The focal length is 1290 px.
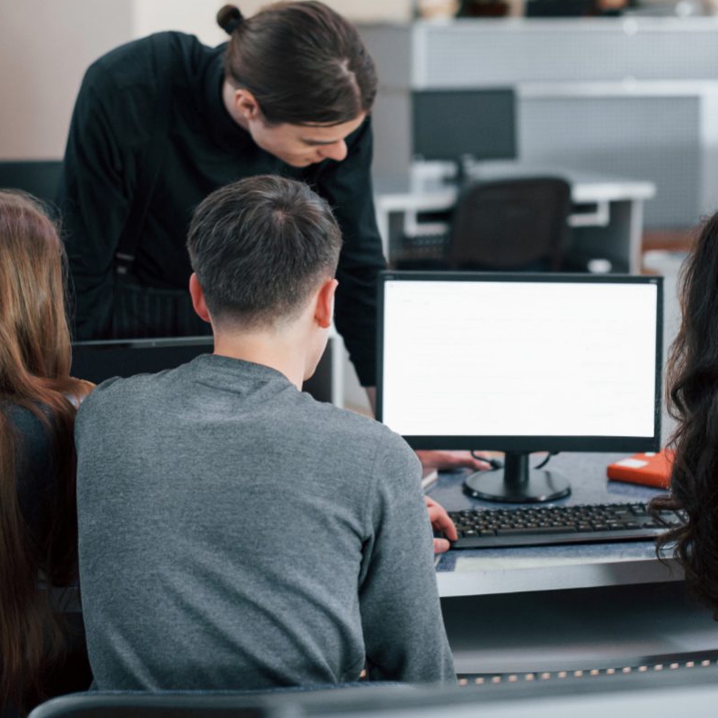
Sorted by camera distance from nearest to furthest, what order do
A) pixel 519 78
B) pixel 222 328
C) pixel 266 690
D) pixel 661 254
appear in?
pixel 266 690 < pixel 222 328 < pixel 661 254 < pixel 519 78

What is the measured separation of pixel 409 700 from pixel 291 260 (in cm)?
77

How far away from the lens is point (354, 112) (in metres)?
1.92

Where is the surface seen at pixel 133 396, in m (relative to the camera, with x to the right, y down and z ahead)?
(-0.22, 0.04, 1.24)

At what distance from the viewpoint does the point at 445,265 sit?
4603mm

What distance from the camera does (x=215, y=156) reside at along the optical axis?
85.2 inches

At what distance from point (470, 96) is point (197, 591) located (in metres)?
4.36

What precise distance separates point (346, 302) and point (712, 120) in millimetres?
5164

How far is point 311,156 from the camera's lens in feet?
6.63

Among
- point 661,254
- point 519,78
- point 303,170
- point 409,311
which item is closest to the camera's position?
point 409,311

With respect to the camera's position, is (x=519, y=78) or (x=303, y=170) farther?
(x=519, y=78)

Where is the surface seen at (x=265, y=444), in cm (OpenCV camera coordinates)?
(-8, 8, 115)

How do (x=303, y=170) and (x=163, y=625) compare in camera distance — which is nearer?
(x=163, y=625)

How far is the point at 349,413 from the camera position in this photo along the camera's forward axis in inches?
47.6

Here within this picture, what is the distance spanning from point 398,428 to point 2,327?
67 centimetres

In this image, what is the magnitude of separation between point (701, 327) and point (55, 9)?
4686 mm

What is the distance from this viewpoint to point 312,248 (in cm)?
130

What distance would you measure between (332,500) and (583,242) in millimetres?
4590

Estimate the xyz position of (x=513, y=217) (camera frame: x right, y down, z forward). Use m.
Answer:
(0.54, -0.50, 4.54)

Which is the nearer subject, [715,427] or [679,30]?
[715,427]

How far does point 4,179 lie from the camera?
10.2ft

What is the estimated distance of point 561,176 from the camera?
4.78 metres

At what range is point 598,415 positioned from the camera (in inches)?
74.0
